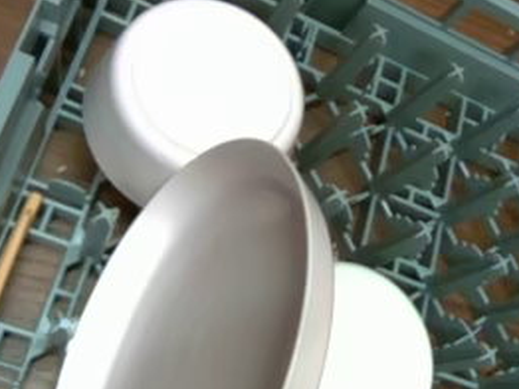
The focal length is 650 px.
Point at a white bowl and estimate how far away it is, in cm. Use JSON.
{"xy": [195, 84], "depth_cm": 31.2}
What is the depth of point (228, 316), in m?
0.257
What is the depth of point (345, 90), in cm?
43.3
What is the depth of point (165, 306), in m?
0.291
